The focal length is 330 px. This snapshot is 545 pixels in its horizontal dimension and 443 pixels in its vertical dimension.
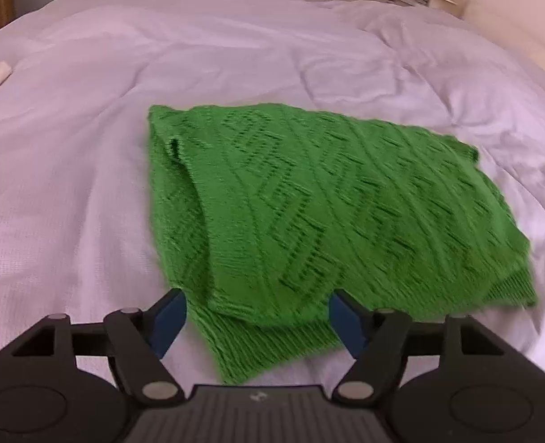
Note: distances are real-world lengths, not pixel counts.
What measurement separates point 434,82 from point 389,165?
492 millimetres

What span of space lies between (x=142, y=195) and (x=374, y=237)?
19.4 centimetres

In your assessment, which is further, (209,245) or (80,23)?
(80,23)

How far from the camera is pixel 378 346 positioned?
7.9 centimetres

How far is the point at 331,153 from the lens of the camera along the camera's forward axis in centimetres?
31.3

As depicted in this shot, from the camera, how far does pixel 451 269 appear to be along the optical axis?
24.3 centimetres

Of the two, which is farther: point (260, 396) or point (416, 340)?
point (416, 340)

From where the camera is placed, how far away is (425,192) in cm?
29.6

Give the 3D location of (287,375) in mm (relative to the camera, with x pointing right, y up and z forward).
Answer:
(10, -95, 191)

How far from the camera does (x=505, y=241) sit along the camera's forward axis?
28.6cm

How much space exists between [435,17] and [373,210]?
4.450 ft

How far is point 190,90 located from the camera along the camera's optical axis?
451 millimetres

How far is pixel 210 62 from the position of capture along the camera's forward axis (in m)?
0.539

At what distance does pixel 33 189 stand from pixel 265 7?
957 millimetres

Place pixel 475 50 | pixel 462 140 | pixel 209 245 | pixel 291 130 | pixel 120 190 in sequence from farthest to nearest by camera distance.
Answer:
pixel 475 50 > pixel 462 140 > pixel 291 130 > pixel 120 190 > pixel 209 245

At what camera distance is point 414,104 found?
1.841ft

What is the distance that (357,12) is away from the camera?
38.96 inches

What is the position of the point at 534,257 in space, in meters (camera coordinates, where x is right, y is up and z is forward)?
(0.313, -0.044, 0.307)

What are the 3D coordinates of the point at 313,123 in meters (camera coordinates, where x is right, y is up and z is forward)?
(0.044, 0.104, 0.344)

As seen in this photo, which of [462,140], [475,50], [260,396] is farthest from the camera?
[475,50]

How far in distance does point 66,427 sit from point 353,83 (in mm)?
641

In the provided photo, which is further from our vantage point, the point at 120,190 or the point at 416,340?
the point at 120,190

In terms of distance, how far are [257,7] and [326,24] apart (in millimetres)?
241
